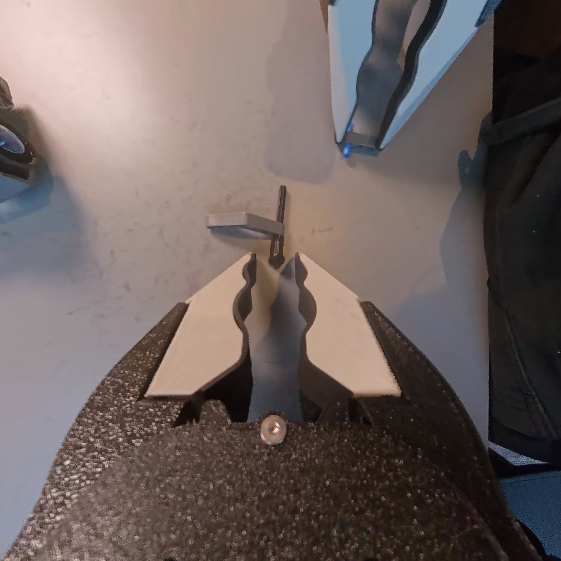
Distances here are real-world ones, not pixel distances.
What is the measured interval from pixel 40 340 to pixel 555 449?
315 millimetres

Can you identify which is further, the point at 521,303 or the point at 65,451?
the point at 521,303

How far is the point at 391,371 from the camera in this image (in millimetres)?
69

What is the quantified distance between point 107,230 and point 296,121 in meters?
0.146

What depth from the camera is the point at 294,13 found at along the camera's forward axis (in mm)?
171

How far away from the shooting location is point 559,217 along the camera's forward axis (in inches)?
4.65

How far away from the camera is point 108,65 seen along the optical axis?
6.03 inches

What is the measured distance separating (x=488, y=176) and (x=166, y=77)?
0.781ft

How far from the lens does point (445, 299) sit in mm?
171

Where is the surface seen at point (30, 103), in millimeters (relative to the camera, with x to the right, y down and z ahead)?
(-155, -110, 146)

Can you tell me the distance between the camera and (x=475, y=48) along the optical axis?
0.187 meters

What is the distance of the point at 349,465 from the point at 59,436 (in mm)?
176

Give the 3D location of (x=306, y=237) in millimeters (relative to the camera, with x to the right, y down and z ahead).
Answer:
(18, -30, 162)

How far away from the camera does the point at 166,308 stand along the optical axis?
0.487 feet

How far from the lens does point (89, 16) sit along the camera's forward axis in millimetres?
153

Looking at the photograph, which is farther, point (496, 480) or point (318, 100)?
point (318, 100)

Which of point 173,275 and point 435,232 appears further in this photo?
point 435,232

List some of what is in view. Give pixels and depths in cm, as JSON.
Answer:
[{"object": "black axle", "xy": [282, 206], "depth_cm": 15.7}, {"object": "grey angled beam", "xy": [240, 223], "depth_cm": 13.7}, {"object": "table", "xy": [152, 121], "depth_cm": 15.4}]
